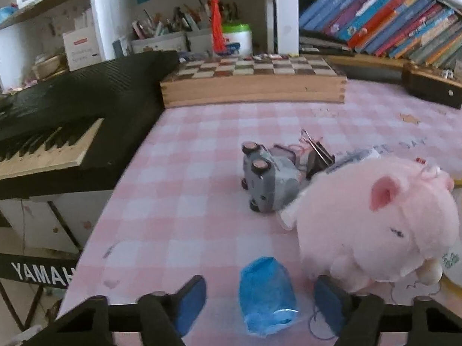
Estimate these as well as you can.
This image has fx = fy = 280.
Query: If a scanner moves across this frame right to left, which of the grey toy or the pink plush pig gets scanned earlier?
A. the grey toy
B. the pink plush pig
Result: B.
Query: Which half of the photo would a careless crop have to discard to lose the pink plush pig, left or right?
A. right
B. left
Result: A.
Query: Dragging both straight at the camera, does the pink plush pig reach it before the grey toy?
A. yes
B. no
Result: A.
